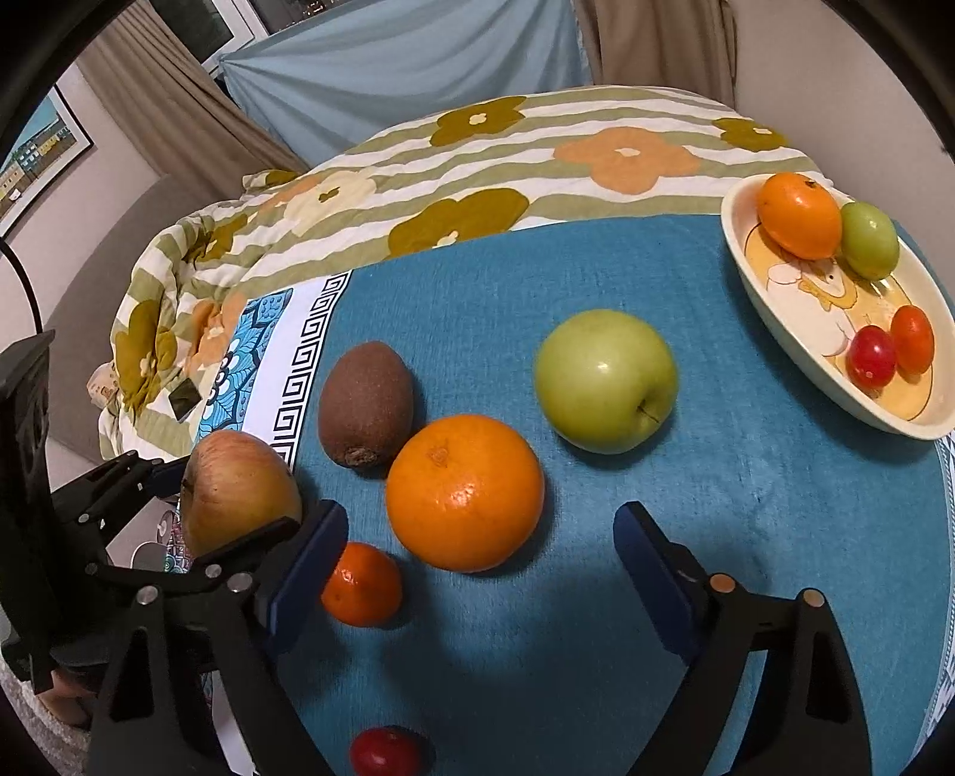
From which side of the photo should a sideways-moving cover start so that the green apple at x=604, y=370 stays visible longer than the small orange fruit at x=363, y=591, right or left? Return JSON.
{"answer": "left"}
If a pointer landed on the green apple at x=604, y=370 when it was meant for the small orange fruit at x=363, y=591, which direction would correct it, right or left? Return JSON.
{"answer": "left"}
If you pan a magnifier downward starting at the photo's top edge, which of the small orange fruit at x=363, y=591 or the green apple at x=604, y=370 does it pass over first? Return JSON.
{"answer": "the green apple"}
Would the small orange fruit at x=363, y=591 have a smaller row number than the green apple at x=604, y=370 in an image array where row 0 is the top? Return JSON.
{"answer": "no"}
